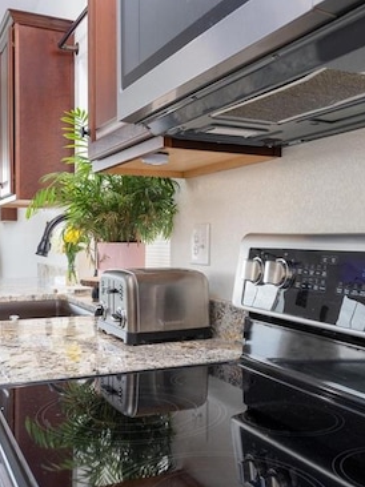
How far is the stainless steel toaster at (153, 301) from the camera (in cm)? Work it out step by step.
Endpoints: (96, 309), (209, 308)
Actual span ~ 28.0 cm
Apparent span = sqrt((209 - 96)**2 + (309 - 308)**2) = 113 px
Focal length ~ 540 px
Depth = focal length * actual span / apparent span = 540 * 28.0 / 113 = 133.8 cm
